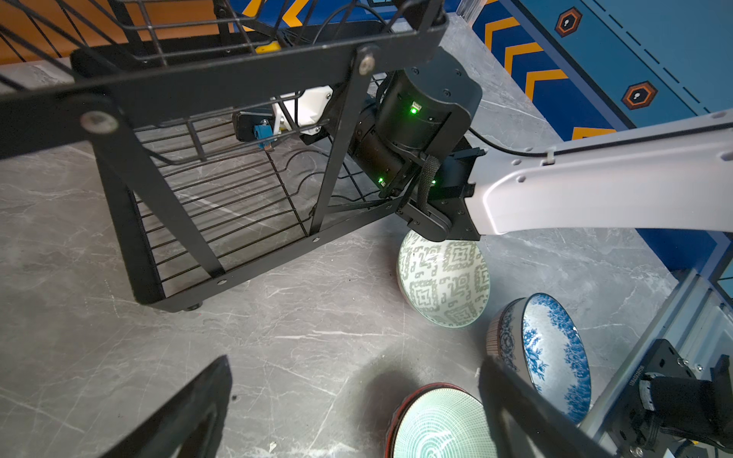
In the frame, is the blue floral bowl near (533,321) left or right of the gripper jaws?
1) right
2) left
1
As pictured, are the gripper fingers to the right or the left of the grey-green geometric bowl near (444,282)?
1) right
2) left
2
